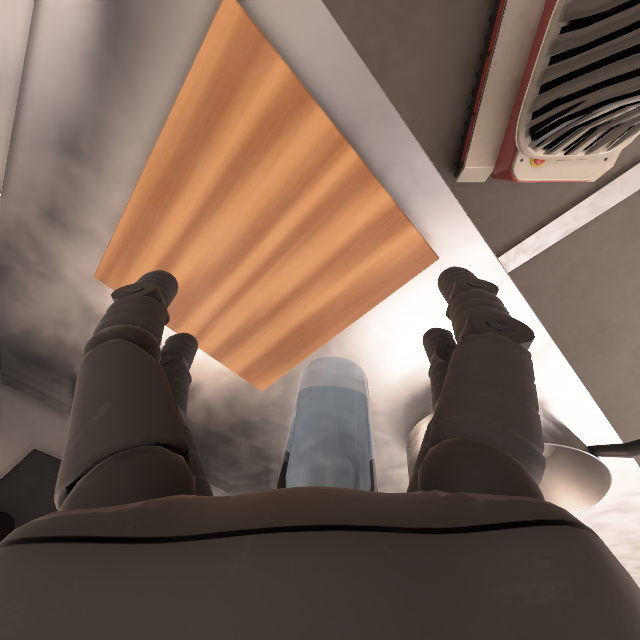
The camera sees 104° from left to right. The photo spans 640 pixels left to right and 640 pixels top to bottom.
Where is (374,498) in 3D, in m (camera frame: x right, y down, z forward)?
(0.008, 0.026, 0.036)

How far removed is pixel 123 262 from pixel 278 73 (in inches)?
11.31

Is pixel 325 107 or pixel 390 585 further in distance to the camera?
pixel 325 107

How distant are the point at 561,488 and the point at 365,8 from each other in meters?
1.373

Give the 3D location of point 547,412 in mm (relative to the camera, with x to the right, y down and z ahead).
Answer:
(375, 153, 409)

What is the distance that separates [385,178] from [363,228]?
2.23 inches

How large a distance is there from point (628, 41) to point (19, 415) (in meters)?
1.428

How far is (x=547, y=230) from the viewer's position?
1.053 m

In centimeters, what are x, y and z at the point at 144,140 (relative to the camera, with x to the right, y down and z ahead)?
(-19.2, -19.7, 27.2)

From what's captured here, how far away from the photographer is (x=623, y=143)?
2.315 feet

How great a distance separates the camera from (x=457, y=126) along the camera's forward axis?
91.5 cm

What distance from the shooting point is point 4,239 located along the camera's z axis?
13.83 inches

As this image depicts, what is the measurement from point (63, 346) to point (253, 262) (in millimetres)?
433

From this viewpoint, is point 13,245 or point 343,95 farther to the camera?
point 13,245

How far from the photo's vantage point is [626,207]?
1.000 meters

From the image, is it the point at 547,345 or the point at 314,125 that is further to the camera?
the point at 547,345

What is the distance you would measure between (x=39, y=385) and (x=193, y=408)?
1.097 ft

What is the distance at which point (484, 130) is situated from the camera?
0.814 metres

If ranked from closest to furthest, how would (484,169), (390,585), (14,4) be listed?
(390,585) < (14,4) < (484,169)

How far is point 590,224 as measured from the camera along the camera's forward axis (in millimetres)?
1044

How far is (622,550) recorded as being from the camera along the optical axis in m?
0.690

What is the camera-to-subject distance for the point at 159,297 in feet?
0.337

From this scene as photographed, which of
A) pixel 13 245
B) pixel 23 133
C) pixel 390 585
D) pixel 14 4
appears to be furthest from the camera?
pixel 13 245
